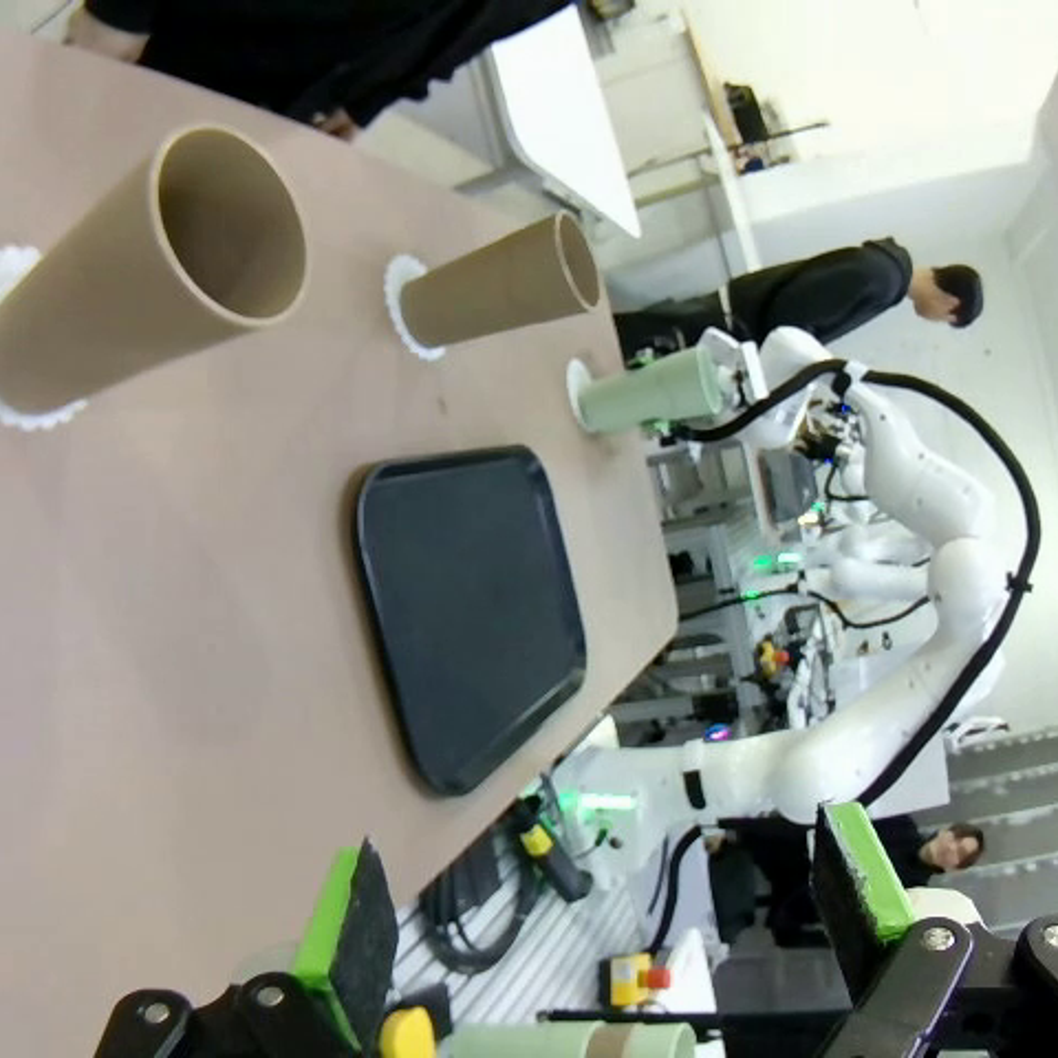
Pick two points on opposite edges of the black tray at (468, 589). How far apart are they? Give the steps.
Actual size ≈ 26.1 cm
Opposite edges: (439, 458), (508, 756)
Size in pixels = √((508 − 439)² + (756 − 458)²) = 306 px
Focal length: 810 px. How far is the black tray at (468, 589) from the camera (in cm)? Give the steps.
Depth = focal length × actual size ÷ size in pixels = 810 × 26.1 ÷ 306 = 69.1 cm
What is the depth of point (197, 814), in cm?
38.4
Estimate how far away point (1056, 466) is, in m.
4.140
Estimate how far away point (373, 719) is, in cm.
53.8
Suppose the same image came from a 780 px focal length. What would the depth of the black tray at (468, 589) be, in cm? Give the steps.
Depth = focal length × actual size ÷ size in pixels = 780 × 26.1 ÷ 306 = 66.5 cm
